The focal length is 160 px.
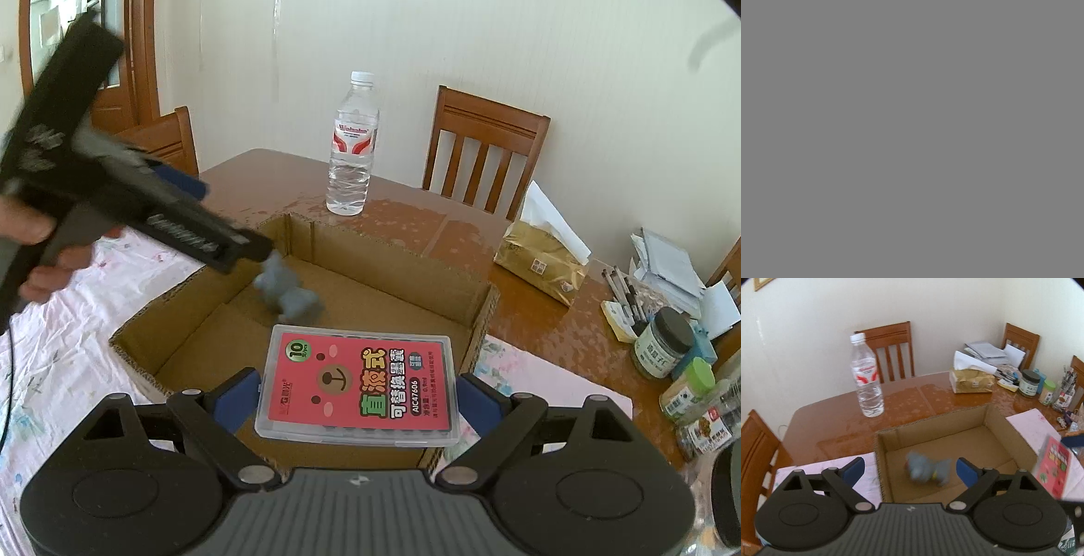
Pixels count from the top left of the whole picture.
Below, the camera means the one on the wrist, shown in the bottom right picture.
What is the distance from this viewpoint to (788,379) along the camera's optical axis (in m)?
0.954

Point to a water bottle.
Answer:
(866,376)

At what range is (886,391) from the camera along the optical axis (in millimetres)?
520

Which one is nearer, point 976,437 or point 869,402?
point 976,437

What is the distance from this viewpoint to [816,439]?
1.254ft

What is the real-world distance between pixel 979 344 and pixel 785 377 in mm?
1585

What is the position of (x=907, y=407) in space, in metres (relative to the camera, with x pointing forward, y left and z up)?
(0.447, 0.009, 0.041)

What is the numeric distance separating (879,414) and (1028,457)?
0.370 m

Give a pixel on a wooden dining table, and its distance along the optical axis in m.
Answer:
[831, 428], 0.411 m

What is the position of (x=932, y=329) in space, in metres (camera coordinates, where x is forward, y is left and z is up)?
(1.052, -0.162, 0.690)

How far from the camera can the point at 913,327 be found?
3.298ft

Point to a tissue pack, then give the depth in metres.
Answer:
(972, 380), 0.439 metres

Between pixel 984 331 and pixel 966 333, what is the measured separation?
0.666 ft

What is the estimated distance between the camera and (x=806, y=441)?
1.248ft

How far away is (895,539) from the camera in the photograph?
41 mm

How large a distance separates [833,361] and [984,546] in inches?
48.36

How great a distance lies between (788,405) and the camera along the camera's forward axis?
3.560 ft

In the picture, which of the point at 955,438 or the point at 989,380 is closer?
the point at 955,438

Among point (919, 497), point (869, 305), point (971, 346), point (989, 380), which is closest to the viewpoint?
point (919, 497)

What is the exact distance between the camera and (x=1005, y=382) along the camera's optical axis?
19.46 inches
